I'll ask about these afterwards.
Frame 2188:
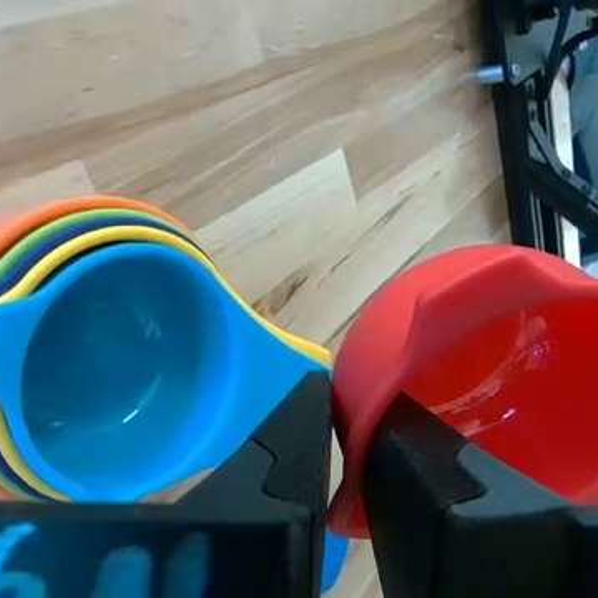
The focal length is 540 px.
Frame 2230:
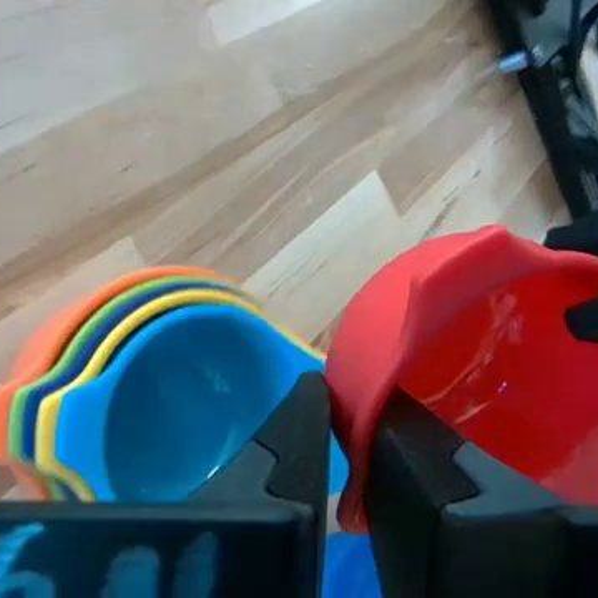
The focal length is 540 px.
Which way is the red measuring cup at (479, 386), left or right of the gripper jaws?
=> Right.
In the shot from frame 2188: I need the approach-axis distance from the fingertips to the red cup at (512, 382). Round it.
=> 0.01 m.
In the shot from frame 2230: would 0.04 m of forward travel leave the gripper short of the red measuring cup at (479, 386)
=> No.
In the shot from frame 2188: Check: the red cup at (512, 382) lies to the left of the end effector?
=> No.
